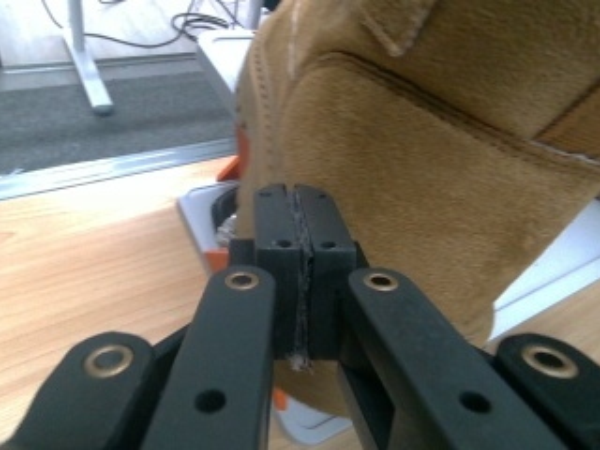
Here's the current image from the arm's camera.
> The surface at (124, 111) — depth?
1.361 meters
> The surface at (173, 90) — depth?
1.519 meters
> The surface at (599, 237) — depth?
0.271 meters
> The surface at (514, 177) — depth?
0.126 meters
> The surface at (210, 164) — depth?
0.447 meters
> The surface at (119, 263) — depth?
0.335 meters
